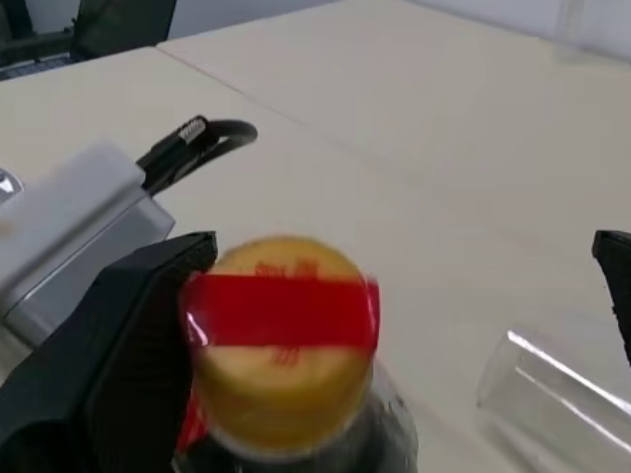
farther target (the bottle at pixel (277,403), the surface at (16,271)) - the surface at (16,271)
